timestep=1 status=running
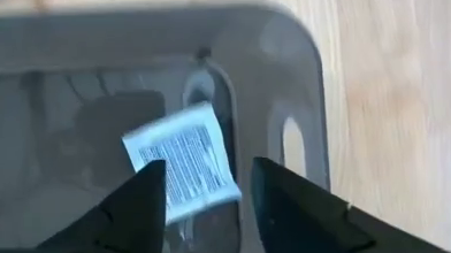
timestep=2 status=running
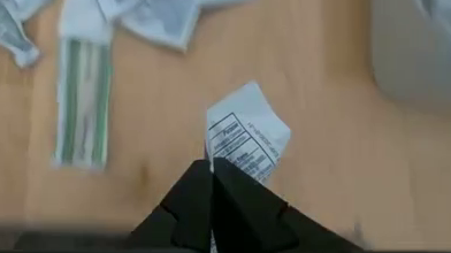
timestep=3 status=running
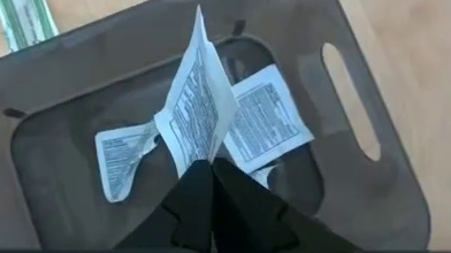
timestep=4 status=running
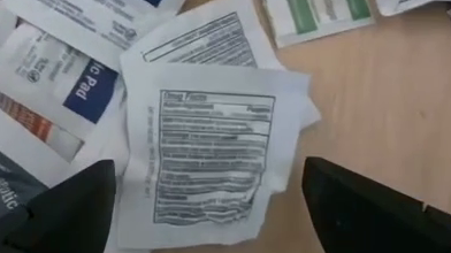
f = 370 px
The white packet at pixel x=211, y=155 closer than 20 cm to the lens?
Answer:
yes
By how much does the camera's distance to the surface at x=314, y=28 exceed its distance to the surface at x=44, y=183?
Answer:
2 cm
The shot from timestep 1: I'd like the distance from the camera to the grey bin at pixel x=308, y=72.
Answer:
21 cm
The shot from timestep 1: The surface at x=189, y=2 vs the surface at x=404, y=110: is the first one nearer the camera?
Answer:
yes
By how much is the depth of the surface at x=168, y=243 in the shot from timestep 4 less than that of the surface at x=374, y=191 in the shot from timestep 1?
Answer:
11 cm
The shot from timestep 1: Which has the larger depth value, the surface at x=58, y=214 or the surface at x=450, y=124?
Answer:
the surface at x=450, y=124
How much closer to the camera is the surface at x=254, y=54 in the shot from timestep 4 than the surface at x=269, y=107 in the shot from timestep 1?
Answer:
9 cm
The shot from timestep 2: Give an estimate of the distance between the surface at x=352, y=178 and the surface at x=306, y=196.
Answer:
3 cm
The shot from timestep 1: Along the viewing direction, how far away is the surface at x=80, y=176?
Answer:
19 cm
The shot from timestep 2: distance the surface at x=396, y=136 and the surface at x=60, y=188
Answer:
21 cm
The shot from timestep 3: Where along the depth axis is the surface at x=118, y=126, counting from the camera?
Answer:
23 cm
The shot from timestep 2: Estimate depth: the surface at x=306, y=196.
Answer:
23 cm
